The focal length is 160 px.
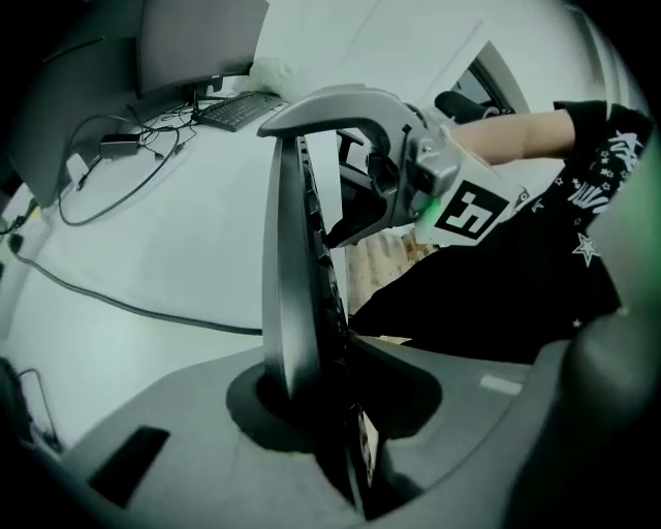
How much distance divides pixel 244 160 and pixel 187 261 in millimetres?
224

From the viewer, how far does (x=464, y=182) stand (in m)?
0.083

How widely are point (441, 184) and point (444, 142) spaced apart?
1.29 inches

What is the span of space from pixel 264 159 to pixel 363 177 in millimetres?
338

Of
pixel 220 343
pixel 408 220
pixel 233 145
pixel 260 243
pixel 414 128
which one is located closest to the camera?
pixel 414 128

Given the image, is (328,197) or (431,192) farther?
(328,197)

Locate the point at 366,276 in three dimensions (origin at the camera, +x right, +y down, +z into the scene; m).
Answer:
(0.285, 0.119, 1.251)

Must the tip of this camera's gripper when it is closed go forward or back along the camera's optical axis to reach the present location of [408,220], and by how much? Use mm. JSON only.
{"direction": "forward", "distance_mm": 49}

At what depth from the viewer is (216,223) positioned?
172 millimetres

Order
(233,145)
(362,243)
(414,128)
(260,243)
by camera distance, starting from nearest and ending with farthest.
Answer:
(414,128) → (260,243) → (233,145) → (362,243)

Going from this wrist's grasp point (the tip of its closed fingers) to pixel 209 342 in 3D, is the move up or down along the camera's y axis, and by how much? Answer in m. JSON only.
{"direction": "down", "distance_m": 0.022}

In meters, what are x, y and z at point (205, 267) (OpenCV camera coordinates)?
(-0.138, 0.006, 0.144)

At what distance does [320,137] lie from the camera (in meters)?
0.441

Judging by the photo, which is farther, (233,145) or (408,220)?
(233,145)

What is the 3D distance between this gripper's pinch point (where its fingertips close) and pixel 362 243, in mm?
1361

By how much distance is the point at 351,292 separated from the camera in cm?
112.7

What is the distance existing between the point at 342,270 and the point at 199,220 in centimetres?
20.3

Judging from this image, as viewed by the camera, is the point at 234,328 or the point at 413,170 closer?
the point at 413,170

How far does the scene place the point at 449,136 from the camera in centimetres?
7.7

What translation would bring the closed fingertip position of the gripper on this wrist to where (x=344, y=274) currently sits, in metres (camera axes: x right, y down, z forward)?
(0.010, -0.036, 0.104)

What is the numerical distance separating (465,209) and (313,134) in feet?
1.763

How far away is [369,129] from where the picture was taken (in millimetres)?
88

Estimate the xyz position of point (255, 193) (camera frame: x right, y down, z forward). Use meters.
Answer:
(-0.119, -0.107, 0.220)

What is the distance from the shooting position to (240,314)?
0.139 metres

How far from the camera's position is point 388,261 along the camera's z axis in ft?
4.741

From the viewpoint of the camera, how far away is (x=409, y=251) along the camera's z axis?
158.5 cm

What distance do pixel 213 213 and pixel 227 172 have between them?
0.101 m
